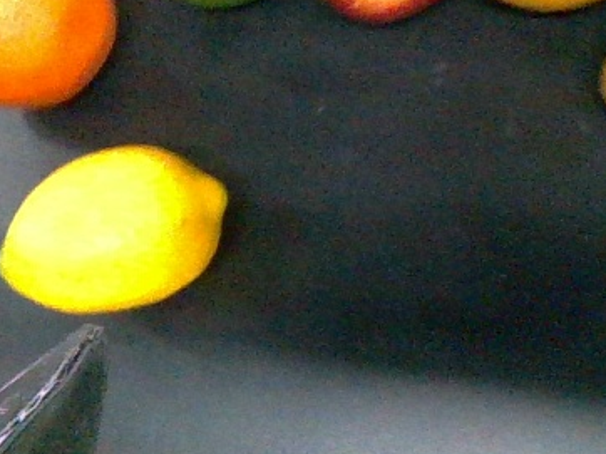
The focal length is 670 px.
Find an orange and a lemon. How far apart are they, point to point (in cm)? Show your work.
Orange: pixel (9, 2), depth ≈ 29.6 cm
Lemon: pixel (121, 227), depth ≈ 26.0 cm
Offset in the image plane ≈ 11.7 cm
Depth offset = 29.6 - 26.0 = 3.6 cm
Straight-line distance = √(offset in the image plane² + depth offset²) = √(11.7² + 3.6²) = 12.2 cm
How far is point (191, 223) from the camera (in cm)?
27.1
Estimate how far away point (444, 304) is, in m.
0.29
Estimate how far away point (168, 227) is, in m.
0.26
